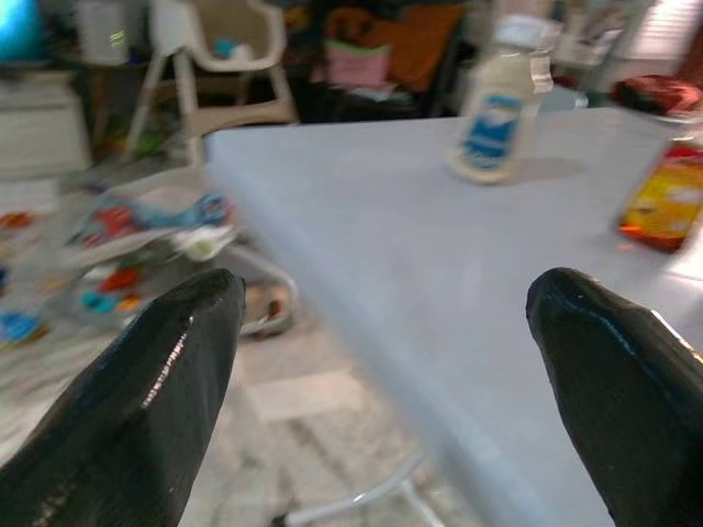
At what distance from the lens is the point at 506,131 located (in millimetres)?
387

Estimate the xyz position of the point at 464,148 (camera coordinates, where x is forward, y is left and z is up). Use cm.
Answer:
(40.7, -10.4, 10.3)

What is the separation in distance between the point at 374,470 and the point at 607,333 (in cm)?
98.9

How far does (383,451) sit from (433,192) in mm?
795

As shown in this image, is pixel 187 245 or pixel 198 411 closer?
pixel 198 411

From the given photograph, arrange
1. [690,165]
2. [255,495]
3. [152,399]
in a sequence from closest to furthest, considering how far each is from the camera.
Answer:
1. [152,399]
2. [690,165]
3. [255,495]

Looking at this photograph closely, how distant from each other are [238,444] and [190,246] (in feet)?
1.468

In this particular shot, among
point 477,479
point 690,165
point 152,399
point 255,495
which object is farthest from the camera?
point 255,495

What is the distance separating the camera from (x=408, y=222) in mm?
335

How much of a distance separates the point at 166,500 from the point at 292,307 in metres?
1.151

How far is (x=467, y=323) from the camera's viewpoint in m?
0.254

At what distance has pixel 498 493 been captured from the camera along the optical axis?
182mm

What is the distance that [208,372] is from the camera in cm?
8.0

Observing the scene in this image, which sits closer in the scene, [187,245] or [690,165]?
[690,165]

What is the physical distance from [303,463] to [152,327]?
973 mm

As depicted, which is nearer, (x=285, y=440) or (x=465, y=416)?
(x=465, y=416)

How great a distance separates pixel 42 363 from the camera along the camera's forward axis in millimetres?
1019

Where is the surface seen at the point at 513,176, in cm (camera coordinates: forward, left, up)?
(43.4, -16.0, 8.3)

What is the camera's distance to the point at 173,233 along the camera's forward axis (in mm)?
1033

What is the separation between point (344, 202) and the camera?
1.134 feet

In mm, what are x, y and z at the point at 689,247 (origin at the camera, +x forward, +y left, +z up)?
(375, -288, 11)

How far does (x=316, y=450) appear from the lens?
974 mm

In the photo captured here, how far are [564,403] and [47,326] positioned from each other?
1304 millimetres
